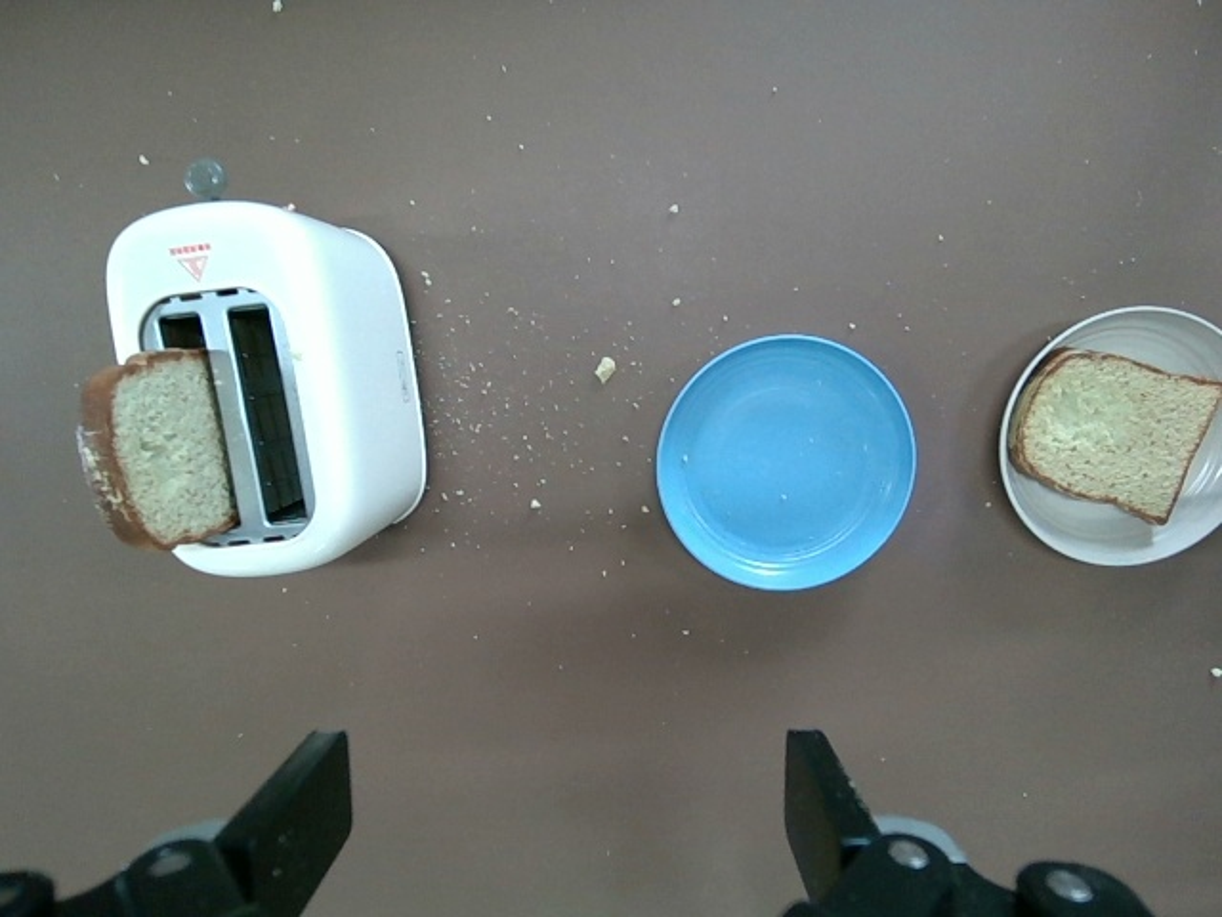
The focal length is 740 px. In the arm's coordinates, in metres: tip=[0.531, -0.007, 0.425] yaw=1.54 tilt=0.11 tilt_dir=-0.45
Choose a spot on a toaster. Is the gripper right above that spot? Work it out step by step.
Toaster: pixel (291, 297)
Going straight down, the gripper lands at: (628, 443)
Offset right in the image ≈ -0.186 m
Offset up in the image ≈ 0.111 m
Image right, in the arm's axes = (cos(yaw), sin(yaw)) = (cos(1.54), sin(1.54)) = (0.031, 1.000)
Image up, in the arm's axes = (-sin(yaw), cos(yaw)) = (-1.000, 0.031)
Move = offset right × image right + offset up × image up = -0.186 × (0.031, 1.000) + 0.111 × (-1.000, 0.031) = (-0.117, -0.183) m
Goal = tip + move = (0.531, -0.007) + (-0.117, -0.183) = (0.414, -0.190) m
Distance to move = √((-0.117)² + (-0.183)²) = 0.217 m
Lined up (within 0.02 m)? 0.217 ≥ 0.02, so no
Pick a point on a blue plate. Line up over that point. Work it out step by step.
Blue plate: pixel (787, 449)
Going straight down, the gripper lands at: (628, 443)
Offset right in the image ≈ 0.124 m
Offset up in the image ≈ -0.005 m
Image right, in the arm's axes = (cos(yaw), sin(yaw)) = (cos(1.54), sin(1.54)) = (0.031, 1.000)
Image up, in the arm's axes = (-sin(yaw), cos(yaw)) = (-1.000, 0.031)
Move = offset right × image right + offset up × image up = 0.124 × (0.031, 1.000) + (-0.005) × (-1.000, 0.031) = (0.009, 0.124) m
Goal = tip + move = (0.531, -0.007) + (0.009, 0.124) = (0.540, 0.117) m
Distance to move = √(0.009² + 0.124²) = 0.124 m
Already lined up (within 0.02 m)? 0.124 ≥ 0.02, so no
